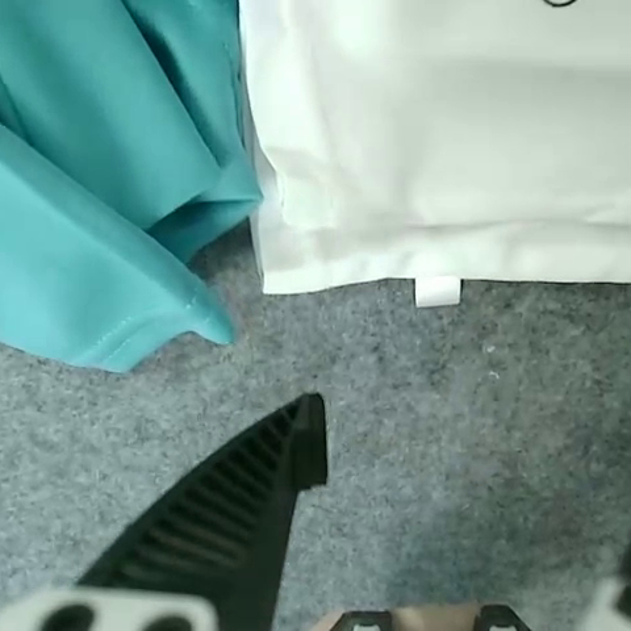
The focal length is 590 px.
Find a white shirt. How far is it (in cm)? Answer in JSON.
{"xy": [508, 132], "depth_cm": 15.9}
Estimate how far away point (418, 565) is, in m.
0.226
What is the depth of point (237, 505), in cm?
9.7
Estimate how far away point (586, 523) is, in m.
0.223
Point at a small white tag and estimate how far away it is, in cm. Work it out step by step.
Pixel: (438, 293)
Edges: (414, 291), (460, 291)
Size in pixels = 460 - 414 = 46 px
Real size ≈ 1.4 cm
Distance = focal length × real size / size in pixels = 590 × 1.4 / 46 = 18.0 cm
